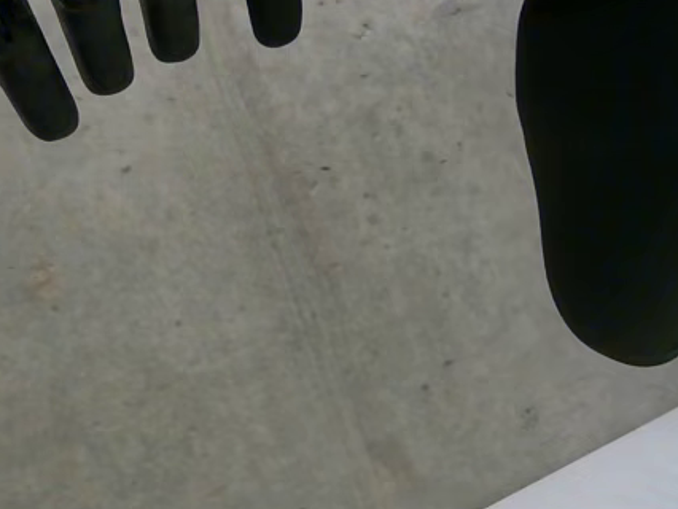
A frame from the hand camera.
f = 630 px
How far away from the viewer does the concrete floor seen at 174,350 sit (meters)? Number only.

0.633

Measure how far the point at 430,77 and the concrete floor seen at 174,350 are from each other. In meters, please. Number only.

0.441

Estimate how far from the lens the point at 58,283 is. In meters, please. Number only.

0.603

